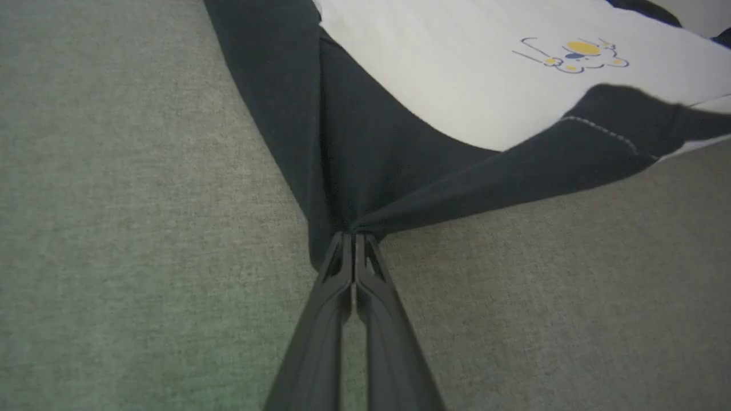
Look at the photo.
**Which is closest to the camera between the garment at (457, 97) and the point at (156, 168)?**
the point at (156, 168)

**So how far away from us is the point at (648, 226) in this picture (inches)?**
6.6 inches

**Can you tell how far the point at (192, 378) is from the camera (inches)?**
4.1 inches

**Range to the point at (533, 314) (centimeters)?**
13.5 centimeters

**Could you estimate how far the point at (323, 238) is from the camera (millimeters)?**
121 millimeters

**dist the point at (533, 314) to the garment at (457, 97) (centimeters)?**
13.5 centimeters

